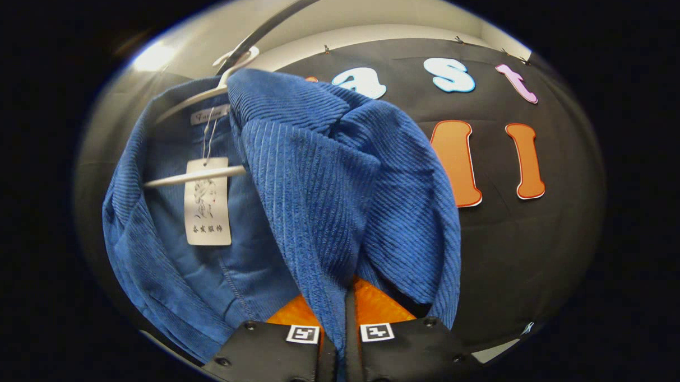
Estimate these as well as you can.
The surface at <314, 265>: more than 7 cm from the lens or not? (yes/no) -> yes
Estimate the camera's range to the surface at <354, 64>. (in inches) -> ~25.1 in
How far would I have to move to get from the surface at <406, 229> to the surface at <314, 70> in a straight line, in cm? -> ~98.7 cm
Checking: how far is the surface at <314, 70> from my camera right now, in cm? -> ~72.8 cm
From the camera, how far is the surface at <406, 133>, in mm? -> ~126 mm
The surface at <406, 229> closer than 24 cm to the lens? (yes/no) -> yes
